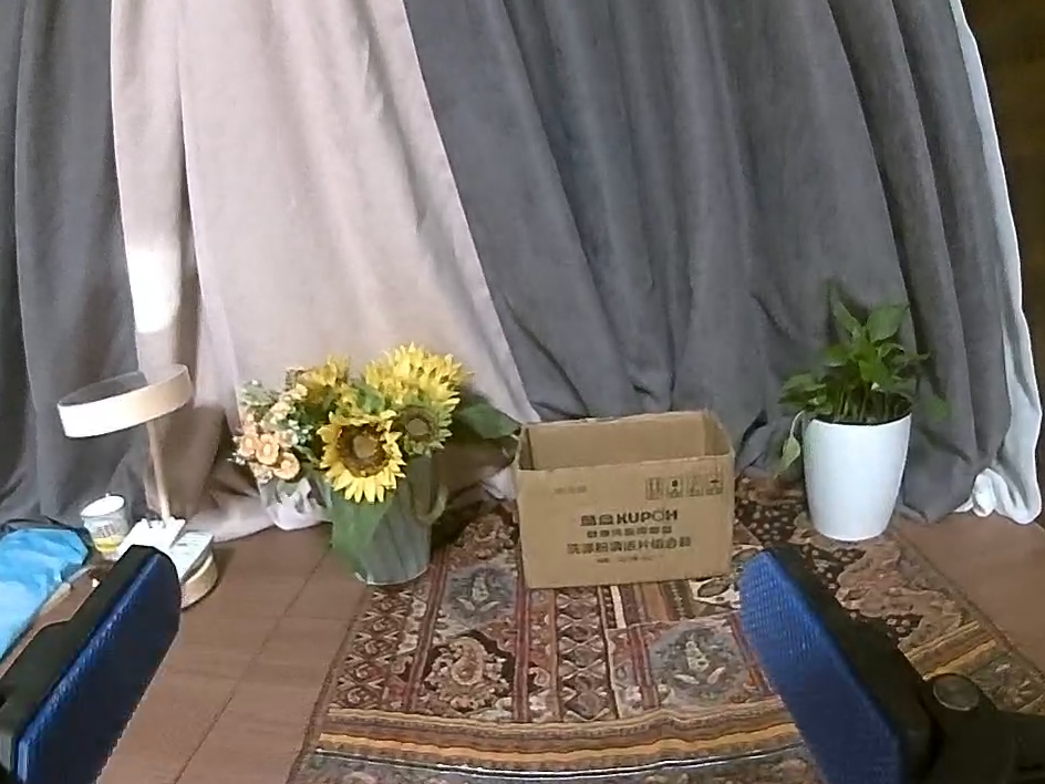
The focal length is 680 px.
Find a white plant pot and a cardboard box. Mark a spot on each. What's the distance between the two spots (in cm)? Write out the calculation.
White plant pot: pixel (851, 461), depth ≈ 66.2 cm
Cardboard box: pixel (618, 501), depth ≈ 67.8 cm
Offset in the image plane ≈ 27.5 cm
Depth offset = 67.8 − 66.2 = 1.6 cm
Total distance = √(offset in the image plane² + depth offset²) = √(27.5² + 1.6²) = 27.5 cm
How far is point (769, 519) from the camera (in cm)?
77.8
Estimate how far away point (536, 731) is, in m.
0.502
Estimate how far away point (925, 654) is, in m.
0.467
